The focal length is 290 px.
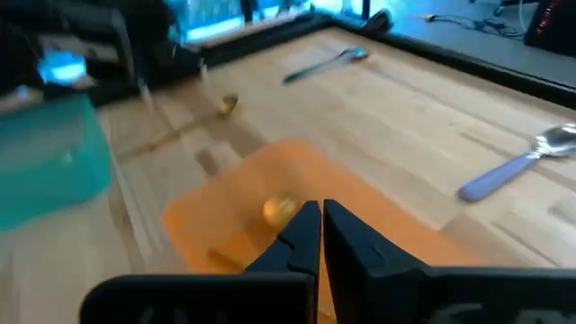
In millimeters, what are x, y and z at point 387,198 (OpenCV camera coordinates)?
(92, 35, 285)

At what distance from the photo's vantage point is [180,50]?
0.52 m

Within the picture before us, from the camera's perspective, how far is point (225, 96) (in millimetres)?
465

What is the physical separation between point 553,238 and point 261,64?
1.561 ft

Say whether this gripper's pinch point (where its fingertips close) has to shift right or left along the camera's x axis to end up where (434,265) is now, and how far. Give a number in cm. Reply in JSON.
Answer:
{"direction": "right", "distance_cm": 10.1}

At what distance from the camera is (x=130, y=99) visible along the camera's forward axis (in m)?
0.49

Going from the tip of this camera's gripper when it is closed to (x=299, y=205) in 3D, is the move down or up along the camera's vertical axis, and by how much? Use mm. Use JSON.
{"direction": "down", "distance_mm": 23}

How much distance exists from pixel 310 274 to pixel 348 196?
0.789 ft

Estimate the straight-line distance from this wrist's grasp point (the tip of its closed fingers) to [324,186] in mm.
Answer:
196

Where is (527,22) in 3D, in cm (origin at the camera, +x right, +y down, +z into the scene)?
(207.5, -124.6, 256.5)

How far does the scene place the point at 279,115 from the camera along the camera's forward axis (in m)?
0.41

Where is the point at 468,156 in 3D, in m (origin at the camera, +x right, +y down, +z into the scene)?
(0.191, -0.007, 0.316)

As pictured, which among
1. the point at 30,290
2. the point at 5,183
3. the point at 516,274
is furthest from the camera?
the point at 5,183

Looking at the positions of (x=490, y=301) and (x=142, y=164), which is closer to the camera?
(x=490, y=301)

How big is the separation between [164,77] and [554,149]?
555 mm

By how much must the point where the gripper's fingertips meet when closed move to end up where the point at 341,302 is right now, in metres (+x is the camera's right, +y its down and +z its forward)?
(0.002, 0.019, -0.032)

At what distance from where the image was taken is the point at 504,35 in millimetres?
2533

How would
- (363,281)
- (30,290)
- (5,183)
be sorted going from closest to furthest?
(363,281) < (30,290) < (5,183)

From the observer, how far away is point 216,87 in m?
0.49

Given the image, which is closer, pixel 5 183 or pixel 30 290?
pixel 30 290

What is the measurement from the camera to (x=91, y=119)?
1.128 ft

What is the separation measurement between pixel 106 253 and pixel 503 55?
9.413 ft

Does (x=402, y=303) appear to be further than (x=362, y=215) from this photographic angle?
No

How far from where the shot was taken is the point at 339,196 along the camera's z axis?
11.50 inches

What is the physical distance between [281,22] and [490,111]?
477mm

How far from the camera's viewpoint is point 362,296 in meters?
0.06

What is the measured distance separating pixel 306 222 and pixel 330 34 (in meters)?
0.61
